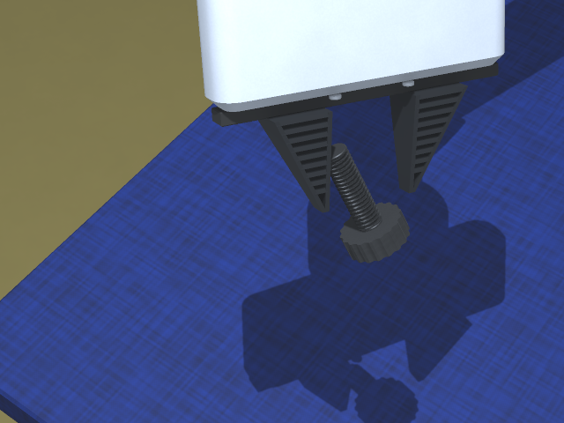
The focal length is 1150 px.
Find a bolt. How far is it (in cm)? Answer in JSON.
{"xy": [367, 218], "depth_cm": 49.2}
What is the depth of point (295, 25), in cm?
44.1
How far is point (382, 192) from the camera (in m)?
0.749
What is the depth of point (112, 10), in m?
2.082
